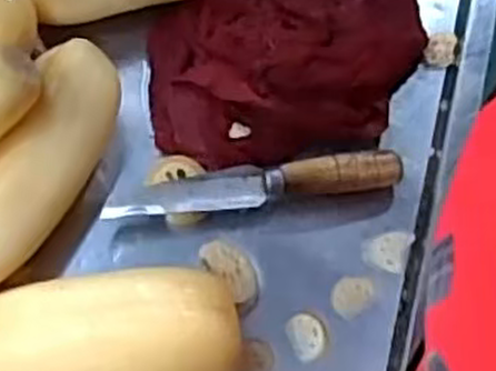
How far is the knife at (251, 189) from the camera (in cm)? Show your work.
Edges: (100, 212), (403, 168)
Actual span across the view ≈ 20.6 cm
Apparent span = √((403 - 100)² + (212 - 168)²) = 306 px
Focal length ≈ 840 px
Distance = focal length × actual span / apparent span = 840 × 20.6 / 306 = 56.5 cm
